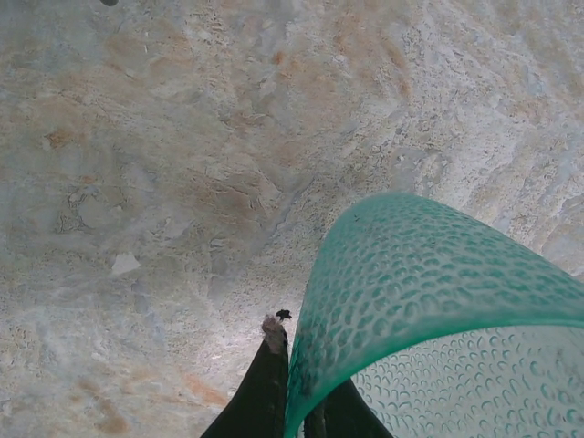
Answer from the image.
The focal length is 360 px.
Query: I want to know how far point (25, 386) is from the camera.
Result: 5.8 inches or so.
Query: Between point (537, 419) and point (182, 410), how much farther out is the latter?
Result: Roughly 2.0 inches.
Query: does point (316, 112) sit further than 9 inches away from the lens
Write 1 for yes and 0 for no.
Result: 0
Query: how far is point (182, 410) from point (25, 386) in real life
Result: It comes to 2.6 inches.
Query: How far is point (209, 402) from where the picture was taken?
Result: Approximately 6.2 inches.
Query: Estimate the real-world distance between point (316, 112) and point (539, 391).
Result: Roughly 4.9 inches.
Query: What's the depth to point (119, 418)?
Result: Looks like 6.1 inches.
